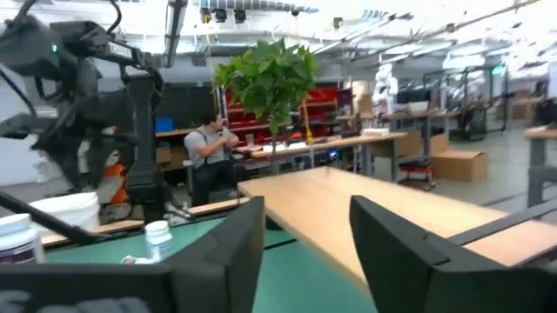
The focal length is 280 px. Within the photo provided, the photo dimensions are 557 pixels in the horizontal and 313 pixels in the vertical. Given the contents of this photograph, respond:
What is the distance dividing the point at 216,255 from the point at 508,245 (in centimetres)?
27.3

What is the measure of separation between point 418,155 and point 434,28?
7.883 ft

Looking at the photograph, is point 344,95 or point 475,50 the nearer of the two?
point 344,95

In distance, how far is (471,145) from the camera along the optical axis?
4.775 meters

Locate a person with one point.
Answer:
(209, 149)

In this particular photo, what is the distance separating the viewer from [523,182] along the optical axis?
3.246 meters

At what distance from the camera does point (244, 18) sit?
4024 millimetres

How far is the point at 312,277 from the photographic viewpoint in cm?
45.7

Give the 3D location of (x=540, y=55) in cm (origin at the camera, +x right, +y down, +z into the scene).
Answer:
(405.3, -158.7, 434.0)

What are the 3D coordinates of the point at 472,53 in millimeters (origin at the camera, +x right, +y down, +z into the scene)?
(3162, -1709, 4585)

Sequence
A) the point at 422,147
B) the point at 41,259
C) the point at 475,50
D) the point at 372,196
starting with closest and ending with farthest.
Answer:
the point at 372,196 → the point at 41,259 → the point at 422,147 → the point at 475,50

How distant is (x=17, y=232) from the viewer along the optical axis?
460 mm

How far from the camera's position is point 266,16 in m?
4.122

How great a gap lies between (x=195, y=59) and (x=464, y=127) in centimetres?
470.7

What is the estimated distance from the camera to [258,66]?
0.556m

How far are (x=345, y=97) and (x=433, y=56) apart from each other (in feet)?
6.343

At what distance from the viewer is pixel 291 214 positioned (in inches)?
13.58

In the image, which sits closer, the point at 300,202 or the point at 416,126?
the point at 300,202
